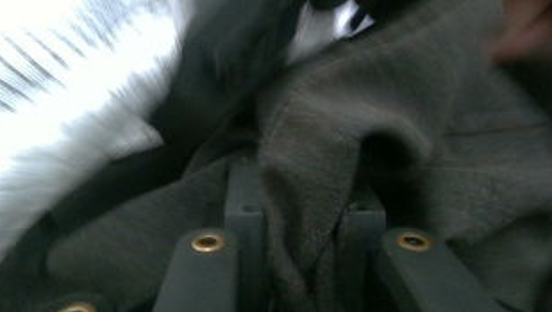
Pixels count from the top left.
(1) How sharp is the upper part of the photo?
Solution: It is blurry, with smeared streaks that look like motion blur.
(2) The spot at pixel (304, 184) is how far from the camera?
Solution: about 7.8 centimeters
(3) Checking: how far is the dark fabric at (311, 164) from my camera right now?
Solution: about 7.9 centimeters
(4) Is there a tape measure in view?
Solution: No
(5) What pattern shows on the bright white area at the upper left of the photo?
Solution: Blurry dark stripes
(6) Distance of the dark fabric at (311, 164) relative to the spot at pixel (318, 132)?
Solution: about 0.7 centimeters
